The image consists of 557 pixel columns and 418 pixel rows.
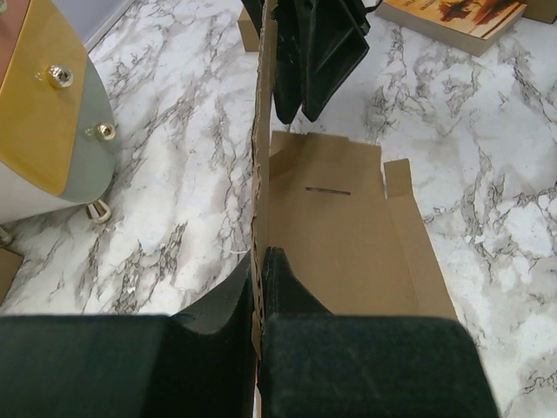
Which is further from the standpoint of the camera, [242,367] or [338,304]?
[338,304]

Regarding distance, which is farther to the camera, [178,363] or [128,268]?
[128,268]

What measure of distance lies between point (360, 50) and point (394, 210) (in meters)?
0.160

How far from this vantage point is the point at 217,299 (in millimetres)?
89

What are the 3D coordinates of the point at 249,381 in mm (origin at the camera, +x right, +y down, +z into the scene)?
(-7, 37, 74)

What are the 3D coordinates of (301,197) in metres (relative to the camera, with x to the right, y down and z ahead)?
(0.020, -0.017, 0.353)

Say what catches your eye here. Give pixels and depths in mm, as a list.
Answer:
- flat panel (348, 244): 328 mm

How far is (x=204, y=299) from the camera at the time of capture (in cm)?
9.1

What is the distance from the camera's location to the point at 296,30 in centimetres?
29.4

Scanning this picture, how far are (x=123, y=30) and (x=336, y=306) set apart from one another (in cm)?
61.3

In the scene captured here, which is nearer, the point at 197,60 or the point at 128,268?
the point at 128,268

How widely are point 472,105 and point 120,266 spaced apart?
17.93 inches

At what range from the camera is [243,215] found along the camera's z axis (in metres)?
0.383

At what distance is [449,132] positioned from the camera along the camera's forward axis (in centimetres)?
40.1

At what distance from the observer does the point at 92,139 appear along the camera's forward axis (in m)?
0.379

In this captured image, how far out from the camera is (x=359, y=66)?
1.566 ft

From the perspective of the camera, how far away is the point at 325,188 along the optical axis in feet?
1.182

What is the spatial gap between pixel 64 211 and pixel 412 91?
0.467 metres
